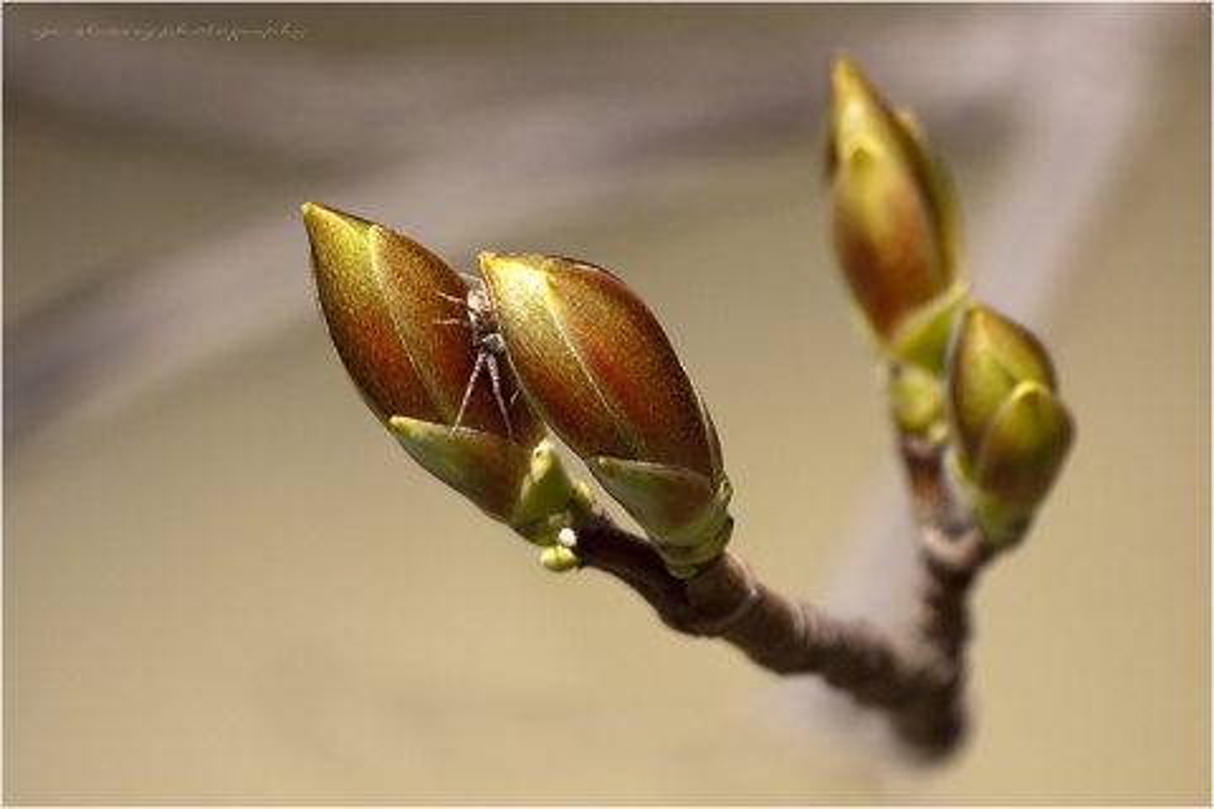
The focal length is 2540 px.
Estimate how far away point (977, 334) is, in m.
0.108
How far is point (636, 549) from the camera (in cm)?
9.9
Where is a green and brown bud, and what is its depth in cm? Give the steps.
Position in the image: (431, 370)
Opposite edges: (309, 203), (552, 537)
Size in the image = √((552 − 309)² + (537 − 203)²) = 413 px
Actual size ≈ 1.5 cm
Depth = focal length × actual size / size in the image = 2540 × 1.5 / 413 = 9.2 cm
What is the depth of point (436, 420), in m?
0.093
